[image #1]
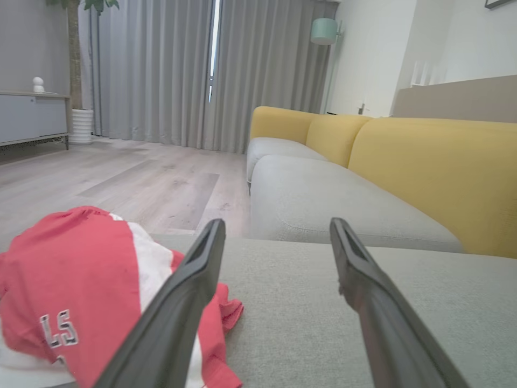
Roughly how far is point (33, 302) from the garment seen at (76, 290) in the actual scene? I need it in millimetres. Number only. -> 28
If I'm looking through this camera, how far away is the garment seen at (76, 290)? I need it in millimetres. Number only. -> 188
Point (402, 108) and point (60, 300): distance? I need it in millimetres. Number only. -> 1944
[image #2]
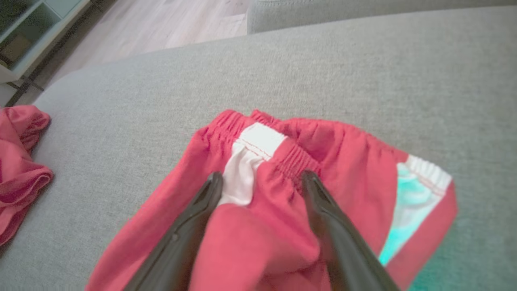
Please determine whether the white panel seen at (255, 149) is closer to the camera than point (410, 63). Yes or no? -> Yes
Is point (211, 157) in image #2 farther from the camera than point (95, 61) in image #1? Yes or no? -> No
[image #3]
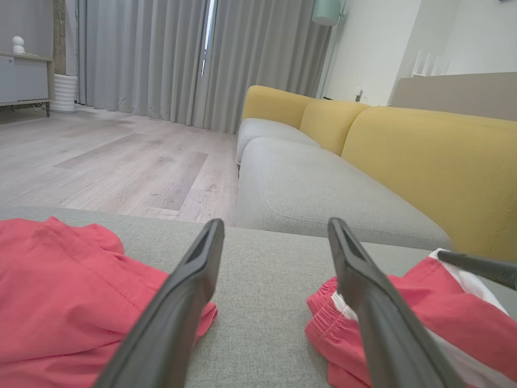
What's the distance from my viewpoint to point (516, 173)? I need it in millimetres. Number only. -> 598
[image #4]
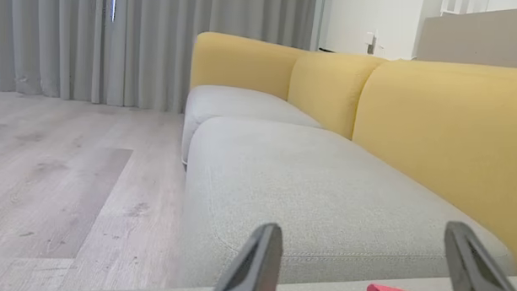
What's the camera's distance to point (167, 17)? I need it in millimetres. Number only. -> 3444
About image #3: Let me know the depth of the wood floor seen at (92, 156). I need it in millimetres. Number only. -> 1693
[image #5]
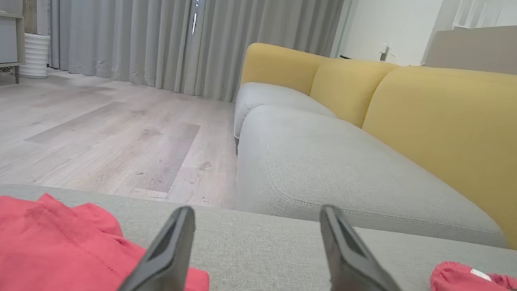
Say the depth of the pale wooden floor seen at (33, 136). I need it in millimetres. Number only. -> 1492
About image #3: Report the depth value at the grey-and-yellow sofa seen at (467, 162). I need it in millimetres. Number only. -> 733
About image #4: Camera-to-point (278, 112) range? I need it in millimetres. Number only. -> 1903
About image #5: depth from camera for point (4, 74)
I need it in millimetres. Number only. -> 2649
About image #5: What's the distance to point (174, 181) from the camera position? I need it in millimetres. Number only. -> 1341
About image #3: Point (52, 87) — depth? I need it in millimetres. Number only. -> 2344
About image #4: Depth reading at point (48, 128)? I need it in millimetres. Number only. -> 2505
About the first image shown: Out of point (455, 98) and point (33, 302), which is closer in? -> point (33, 302)
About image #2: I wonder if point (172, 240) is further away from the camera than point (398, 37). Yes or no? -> No
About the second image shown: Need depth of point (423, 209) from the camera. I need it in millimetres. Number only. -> 90
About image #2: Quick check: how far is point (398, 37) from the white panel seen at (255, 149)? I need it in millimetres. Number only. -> 164
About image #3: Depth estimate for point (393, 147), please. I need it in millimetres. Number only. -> 1119
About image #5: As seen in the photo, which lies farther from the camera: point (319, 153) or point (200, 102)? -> point (200, 102)
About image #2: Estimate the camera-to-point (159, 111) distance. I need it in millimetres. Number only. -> 201
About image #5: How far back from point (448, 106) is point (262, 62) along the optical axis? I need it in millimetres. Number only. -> 1700
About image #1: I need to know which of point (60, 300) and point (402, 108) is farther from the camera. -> point (402, 108)
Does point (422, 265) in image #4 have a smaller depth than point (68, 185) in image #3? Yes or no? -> Yes
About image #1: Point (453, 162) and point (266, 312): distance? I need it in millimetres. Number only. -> 867
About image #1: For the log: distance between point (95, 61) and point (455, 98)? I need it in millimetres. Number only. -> 3700
